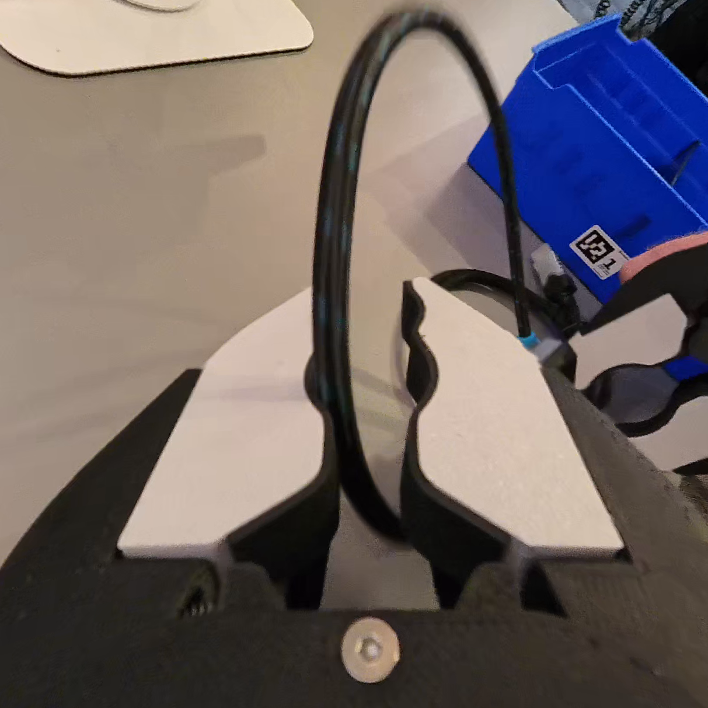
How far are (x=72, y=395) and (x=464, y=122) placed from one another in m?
0.386

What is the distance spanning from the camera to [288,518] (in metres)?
0.069

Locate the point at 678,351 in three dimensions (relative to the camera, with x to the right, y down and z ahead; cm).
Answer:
(13.9, -0.2, 19.4)

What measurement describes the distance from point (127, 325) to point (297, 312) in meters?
0.152

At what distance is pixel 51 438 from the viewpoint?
0.658ft

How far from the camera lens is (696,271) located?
18.4 centimetres

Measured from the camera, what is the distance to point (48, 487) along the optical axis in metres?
0.194

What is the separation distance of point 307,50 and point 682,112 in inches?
14.18

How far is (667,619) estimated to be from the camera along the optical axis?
0.182 ft

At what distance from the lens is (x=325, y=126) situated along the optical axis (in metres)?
0.351

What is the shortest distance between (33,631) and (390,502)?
202 mm

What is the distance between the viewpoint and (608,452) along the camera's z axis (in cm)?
7.5

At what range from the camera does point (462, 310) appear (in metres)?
0.109

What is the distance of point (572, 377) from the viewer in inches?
8.73

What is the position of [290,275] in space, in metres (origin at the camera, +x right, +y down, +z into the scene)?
(-0.036, -0.048, 0.277)

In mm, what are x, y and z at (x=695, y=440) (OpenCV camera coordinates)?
(149, 36, 200)
